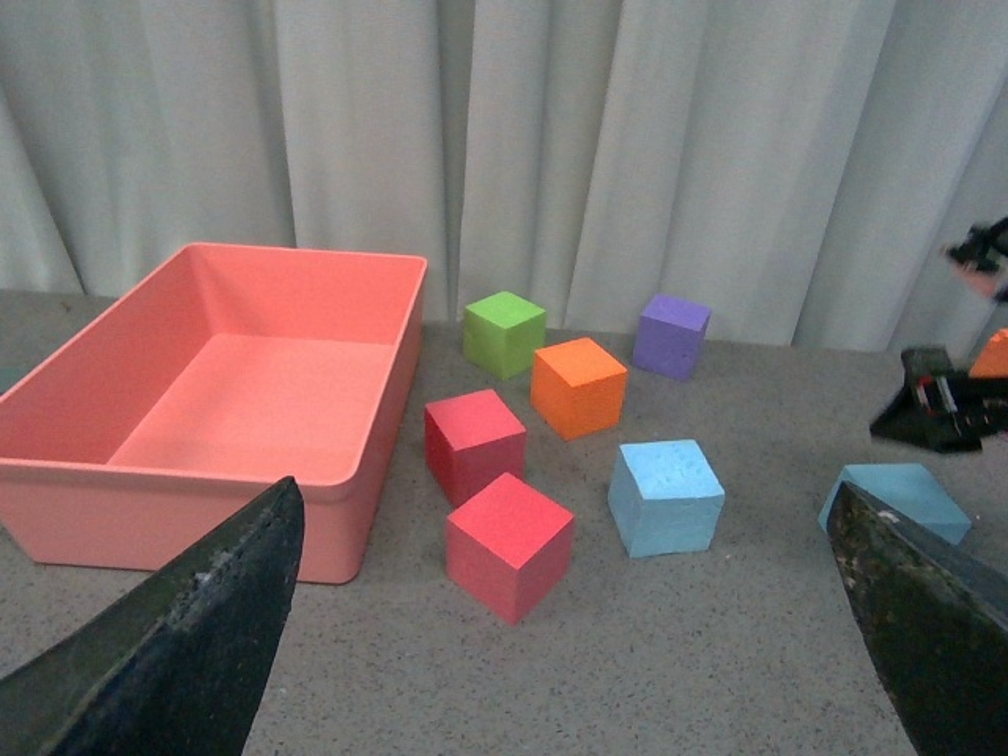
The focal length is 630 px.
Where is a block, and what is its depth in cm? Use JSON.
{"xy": [509, 539], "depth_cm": 38.6}
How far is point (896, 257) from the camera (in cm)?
65.9
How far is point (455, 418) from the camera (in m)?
0.48
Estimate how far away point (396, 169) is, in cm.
63.6
